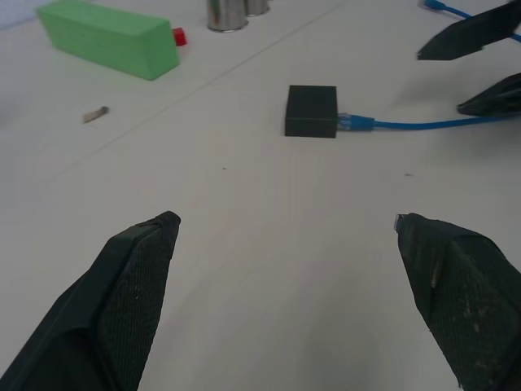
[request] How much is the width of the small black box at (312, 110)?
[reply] The width of the small black box at (312, 110) is 4.1 cm.
